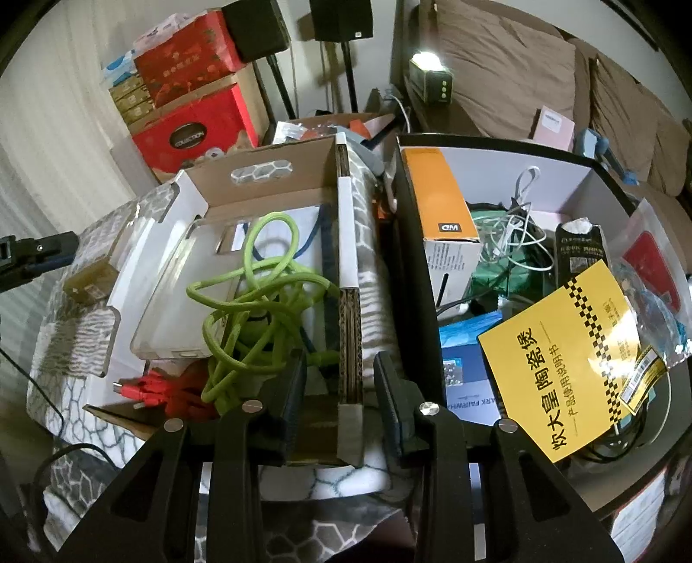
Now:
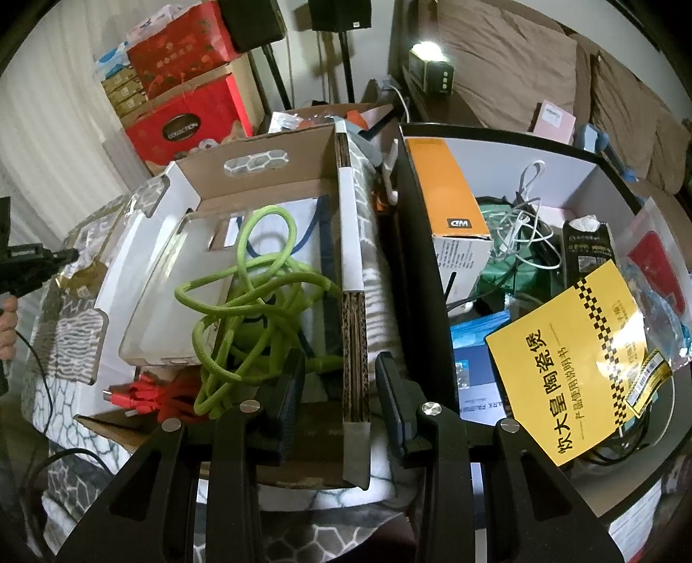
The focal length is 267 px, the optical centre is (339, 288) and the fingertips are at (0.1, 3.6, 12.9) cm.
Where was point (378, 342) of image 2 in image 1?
[375, 339]
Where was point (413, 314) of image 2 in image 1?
[409, 315]
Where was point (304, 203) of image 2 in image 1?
[307, 210]
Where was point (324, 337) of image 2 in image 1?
[324, 335]
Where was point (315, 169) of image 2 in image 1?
[317, 178]
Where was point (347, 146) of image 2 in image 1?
[346, 156]
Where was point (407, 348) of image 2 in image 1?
[403, 347]
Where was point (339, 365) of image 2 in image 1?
[337, 359]
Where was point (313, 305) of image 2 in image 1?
[314, 304]
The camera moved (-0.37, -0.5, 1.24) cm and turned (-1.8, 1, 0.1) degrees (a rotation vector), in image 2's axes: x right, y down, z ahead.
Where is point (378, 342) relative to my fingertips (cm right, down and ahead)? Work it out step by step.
In image 1: (375, 339)
Lens distortion: small
With the camera's turn undone = (375, 339) rotated by (1.8, -1, -0.1) degrees = (370, 330)
Parallax in y = 330 - 342 = -12 px
Pixels from centre = 330 - 288 = 42 px
Depth = (focal length * move down - pixels from centre * move ahead) / parallax = (267 * (-0.5) - 42 * 1.24) / (-12) = (-133.5 - 52.08) / (-12) = -185.58 / (-12) = 15.5 cm
Right of the camera = (x - centre x) * depth / focal length = (378 - 339) * 15.5 / 267 = 2.3 cm
Down from the camera = (y - centre y) * depth / focal length = (342 - 288) * 15.5 / 267 = 3.1 cm
Offset = (right, down, depth) - fingertips = (2.3, 3.1, 15.5) - (0.1, 3.6, 12.9) = (2.2, -0.5, 2.6) cm
Between the fingers? no
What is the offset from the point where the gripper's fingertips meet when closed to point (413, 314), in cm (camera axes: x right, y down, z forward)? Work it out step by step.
In image 1: (409, 315)
Lens distortion: small
With the camera's turn undone = (409, 315) rotated by (1.8, -1, -0.1) degrees = (404, 306)
Parallax in x = 404 - 413 = -9 px, too small to triangulate
Depth ≈ 19.1 cm
Right of the camera ≈ 5.5 cm
Down from the camera ≈ 1.9 cm
Offset = (right, down, depth) - fingertips = (5.5, 1.9, 19.1) - (0.1, 3.6, 12.9) = (5.4, -1.7, 6.2) cm
Between the fingers? no
